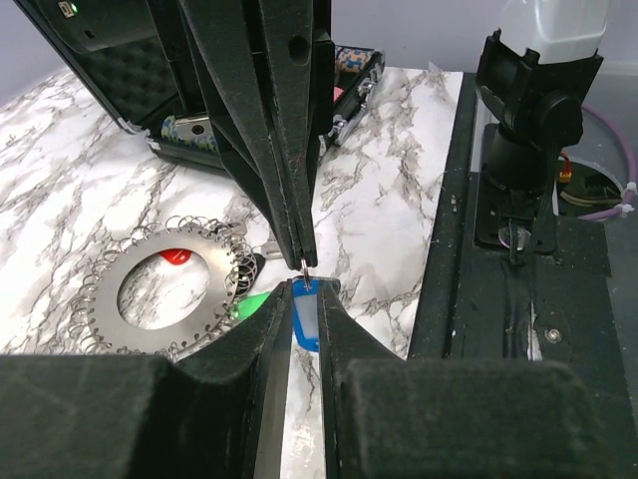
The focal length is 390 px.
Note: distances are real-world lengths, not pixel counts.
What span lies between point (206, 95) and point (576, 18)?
265mm

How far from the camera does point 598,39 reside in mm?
279

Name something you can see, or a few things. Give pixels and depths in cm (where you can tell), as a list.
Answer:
- blue key (306, 321)
- green key (239, 311)
- red key (175, 256): 38.5 cm
- worktop (369, 200): 42.0 cm
- keyring (110, 299)

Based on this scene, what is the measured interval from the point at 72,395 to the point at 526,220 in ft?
1.324

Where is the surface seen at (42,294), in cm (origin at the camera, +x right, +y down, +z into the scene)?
(-26.8, 4.9, 37.0)

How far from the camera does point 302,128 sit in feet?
0.481

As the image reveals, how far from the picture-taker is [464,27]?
1.954ft

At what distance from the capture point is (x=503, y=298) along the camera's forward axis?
0.329 meters

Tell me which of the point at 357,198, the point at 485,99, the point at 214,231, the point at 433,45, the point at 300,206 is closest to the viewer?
the point at 300,206

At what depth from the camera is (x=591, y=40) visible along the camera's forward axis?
0.912 ft

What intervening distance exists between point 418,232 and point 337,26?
44.0 centimetres

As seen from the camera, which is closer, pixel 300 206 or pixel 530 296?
pixel 300 206

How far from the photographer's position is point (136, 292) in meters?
0.363

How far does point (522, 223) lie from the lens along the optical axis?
371 mm

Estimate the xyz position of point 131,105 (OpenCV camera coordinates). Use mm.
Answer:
(-234, -170, 474)

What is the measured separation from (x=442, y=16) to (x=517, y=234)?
413 millimetres

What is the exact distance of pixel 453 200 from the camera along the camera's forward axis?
41.5cm
